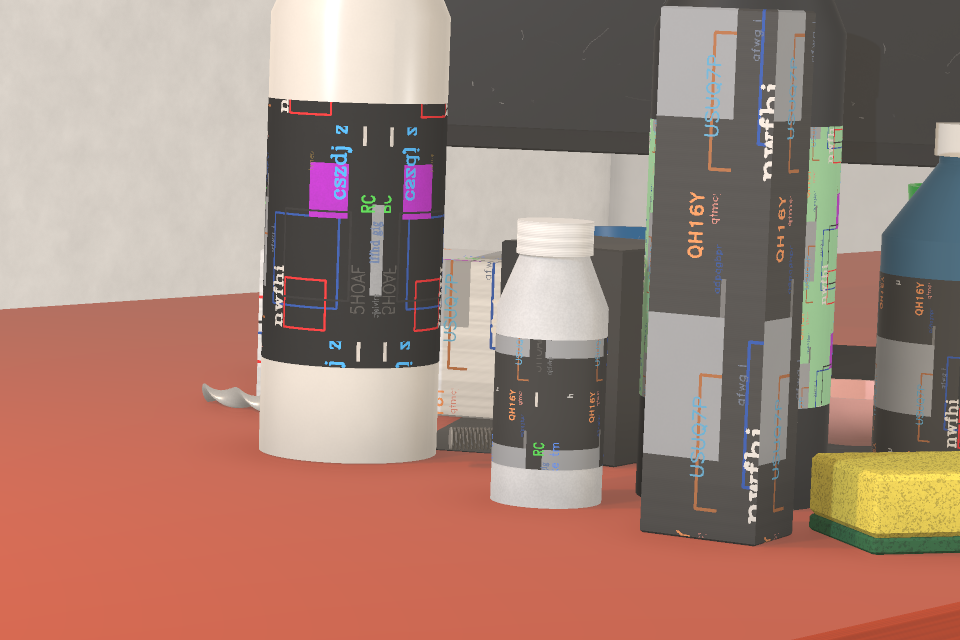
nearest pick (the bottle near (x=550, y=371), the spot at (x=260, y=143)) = the bottle near (x=550, y=371)
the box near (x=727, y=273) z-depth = 4 ft
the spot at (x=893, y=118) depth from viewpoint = 5 ft
